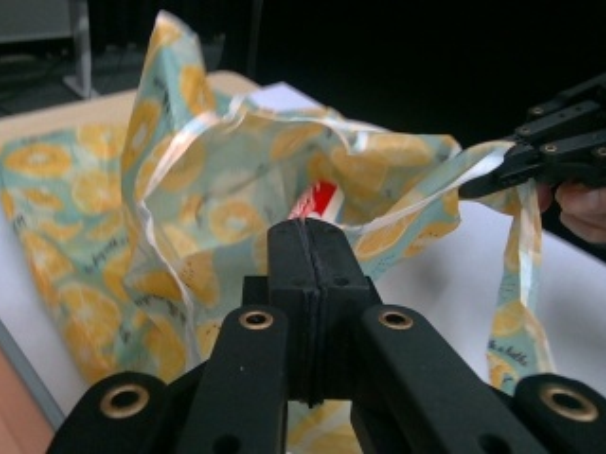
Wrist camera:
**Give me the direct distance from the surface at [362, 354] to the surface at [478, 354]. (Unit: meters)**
0.267

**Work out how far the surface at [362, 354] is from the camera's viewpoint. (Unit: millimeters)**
72

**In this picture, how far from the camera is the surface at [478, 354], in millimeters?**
304

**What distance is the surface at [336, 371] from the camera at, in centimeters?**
8.3

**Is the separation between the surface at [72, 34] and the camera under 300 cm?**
yes

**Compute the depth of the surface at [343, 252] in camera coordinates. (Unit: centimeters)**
9.8

